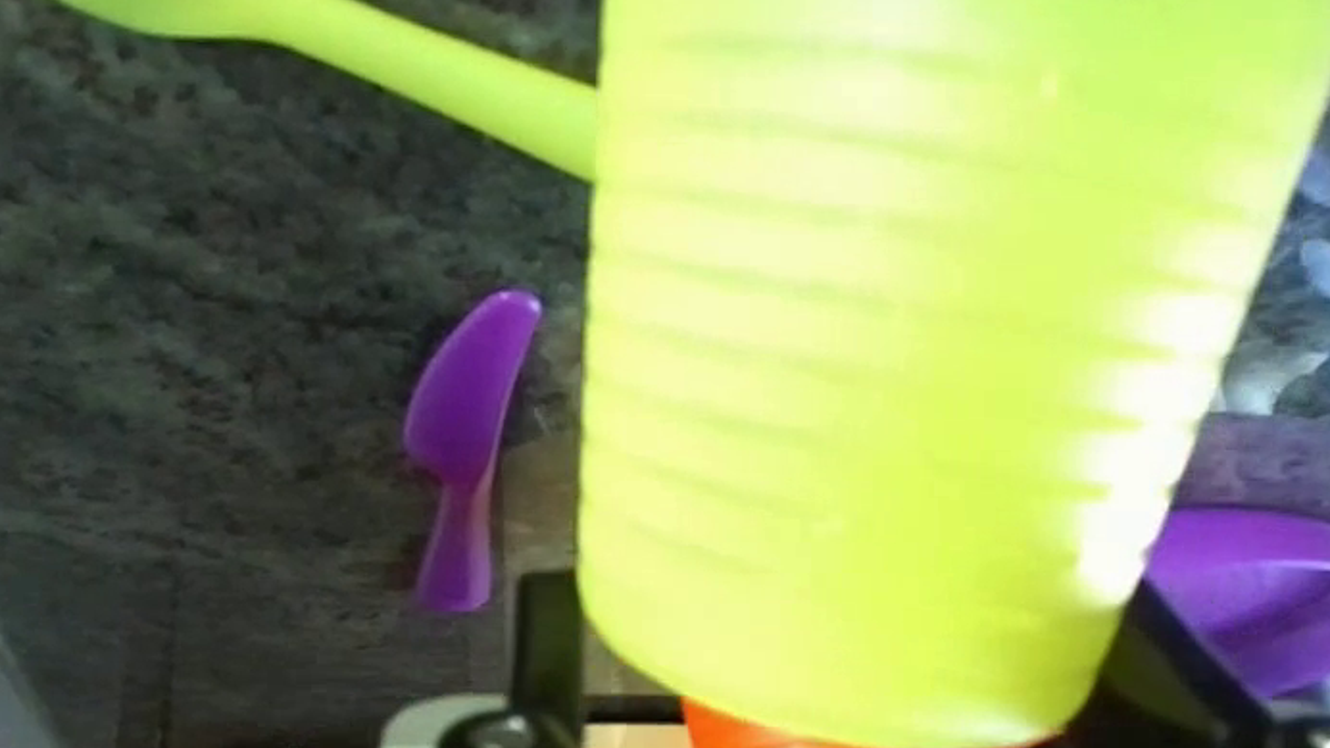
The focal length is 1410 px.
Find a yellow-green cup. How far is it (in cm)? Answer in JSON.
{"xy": [979, 12], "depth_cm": 11.0}
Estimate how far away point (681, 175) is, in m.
0.127
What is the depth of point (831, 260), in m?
0.120
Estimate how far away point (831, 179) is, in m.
0.118
